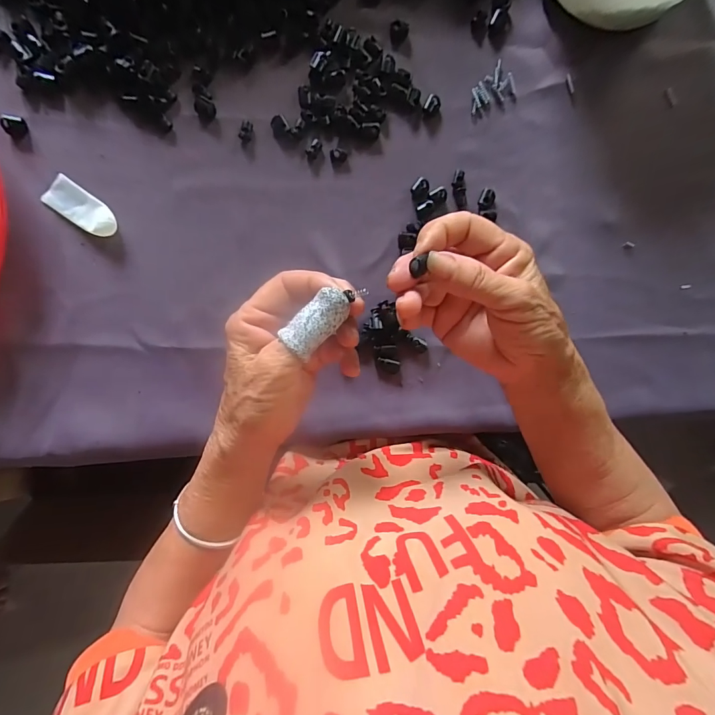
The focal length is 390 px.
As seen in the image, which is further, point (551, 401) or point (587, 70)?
point (587, 70)

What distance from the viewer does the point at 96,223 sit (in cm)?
30.0

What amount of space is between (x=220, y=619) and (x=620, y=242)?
423 mm

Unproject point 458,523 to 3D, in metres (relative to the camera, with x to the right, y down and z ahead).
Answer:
(0.061, 0.100, 0.233)

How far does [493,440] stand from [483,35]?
0.379 meters

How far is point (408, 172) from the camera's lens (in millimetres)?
326

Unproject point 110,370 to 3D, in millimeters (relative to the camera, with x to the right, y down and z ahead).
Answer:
(-204, 11, 319)

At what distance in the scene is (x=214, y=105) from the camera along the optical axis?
0.306 metres

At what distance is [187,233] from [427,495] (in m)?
0.277

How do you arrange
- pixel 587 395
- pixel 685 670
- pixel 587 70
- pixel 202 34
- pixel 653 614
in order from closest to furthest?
pixel 685 670, pixel 653 614, pixel 587 395, pixel 202 34, pixel 587 70

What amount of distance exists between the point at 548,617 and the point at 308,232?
29.6cm

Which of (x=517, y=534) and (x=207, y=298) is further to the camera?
(x=207, y=298)

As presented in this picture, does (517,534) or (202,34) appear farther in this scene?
(202,34)

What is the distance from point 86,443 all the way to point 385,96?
37.5cm

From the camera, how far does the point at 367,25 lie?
30.8 cm

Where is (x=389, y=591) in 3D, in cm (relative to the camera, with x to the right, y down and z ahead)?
(1.7, 12.4, 20.5)

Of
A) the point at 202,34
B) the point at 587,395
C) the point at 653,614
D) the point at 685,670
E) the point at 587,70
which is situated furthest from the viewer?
the point at 587,70

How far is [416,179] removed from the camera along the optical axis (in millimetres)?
326

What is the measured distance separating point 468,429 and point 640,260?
0.224 m

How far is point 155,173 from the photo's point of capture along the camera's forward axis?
1.004ft

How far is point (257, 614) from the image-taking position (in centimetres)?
19.3

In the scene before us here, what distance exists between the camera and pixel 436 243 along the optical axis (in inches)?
8.87

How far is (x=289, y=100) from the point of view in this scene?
31.1cm
